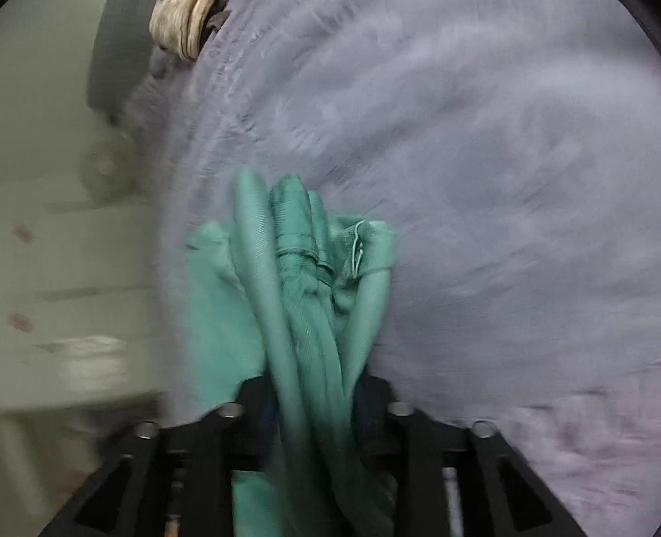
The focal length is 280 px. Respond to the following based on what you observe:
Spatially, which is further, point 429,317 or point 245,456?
point 429,317

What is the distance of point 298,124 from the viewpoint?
0.522 ft

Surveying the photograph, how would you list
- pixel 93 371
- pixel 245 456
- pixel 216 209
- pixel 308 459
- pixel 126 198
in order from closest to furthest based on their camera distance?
pixel 245 456
pixel 308 459
pixel 216 209
pixel 93 371
pixel 126 198

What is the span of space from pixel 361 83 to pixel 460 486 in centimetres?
17.1

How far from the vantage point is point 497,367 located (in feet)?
0.272

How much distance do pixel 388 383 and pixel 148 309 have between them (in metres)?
1.912

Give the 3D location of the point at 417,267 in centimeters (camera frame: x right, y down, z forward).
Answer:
(3.5, -0.1, 10.9)

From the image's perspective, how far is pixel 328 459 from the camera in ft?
0.306

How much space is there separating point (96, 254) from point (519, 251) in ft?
6.872

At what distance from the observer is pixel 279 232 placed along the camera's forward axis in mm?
123

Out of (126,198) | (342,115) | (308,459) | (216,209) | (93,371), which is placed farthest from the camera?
(126,198)

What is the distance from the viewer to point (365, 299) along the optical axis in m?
0.110

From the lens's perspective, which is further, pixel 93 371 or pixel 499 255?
pixel 93 371

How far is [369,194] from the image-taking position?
4.92 inches

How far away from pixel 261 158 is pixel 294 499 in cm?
21.8

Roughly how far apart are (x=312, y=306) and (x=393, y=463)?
0.068 m

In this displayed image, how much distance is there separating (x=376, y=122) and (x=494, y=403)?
0.128 metres

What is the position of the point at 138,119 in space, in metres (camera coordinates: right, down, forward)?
(-0.931, -0.767, 1.007)

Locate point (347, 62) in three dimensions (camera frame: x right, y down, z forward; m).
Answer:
(0.011, -0.112, 0.122)

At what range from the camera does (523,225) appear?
0.076 meters

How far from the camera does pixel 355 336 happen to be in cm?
10.7

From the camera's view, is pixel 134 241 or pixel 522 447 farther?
pixel 134 241

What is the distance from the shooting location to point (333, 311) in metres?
0.121
